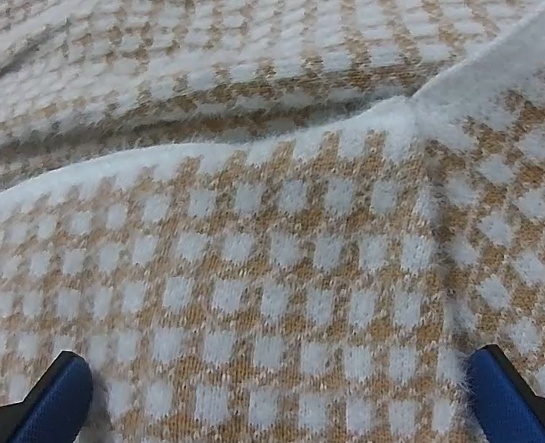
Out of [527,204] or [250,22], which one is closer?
[527,204]

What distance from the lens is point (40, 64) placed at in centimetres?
19.2

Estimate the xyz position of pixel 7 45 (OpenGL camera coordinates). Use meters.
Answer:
(-0.137, 0.092, -0.208)

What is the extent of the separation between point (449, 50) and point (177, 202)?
3.40 inches

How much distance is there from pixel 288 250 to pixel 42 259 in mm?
80

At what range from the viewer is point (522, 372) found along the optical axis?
9.5 cm

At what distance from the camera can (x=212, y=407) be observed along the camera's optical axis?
102 mm

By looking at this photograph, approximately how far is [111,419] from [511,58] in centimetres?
13.7

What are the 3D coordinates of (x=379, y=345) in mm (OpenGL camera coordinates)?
(24, -27, -102)

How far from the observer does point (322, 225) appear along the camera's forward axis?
115mm

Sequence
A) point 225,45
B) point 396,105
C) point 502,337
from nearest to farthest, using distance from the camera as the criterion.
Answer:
1. point 502,337
2. point 396,105
3. point 225,45

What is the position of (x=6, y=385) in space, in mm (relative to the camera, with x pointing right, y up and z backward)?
(-81, -49, -122)

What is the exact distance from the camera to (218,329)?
0.360 feet

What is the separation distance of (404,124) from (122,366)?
0.312 feet

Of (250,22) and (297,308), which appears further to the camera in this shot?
(250,22)

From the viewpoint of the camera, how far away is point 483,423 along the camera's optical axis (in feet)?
0.29

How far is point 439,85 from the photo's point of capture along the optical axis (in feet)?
0.39

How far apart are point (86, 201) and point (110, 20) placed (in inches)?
3.50

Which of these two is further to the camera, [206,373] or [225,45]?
[225,45]

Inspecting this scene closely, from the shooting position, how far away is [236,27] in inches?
6.66

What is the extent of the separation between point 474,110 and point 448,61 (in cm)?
1.6

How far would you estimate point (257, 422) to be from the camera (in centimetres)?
9.9

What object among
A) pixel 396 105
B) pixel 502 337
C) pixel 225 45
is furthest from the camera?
pixel 225 45
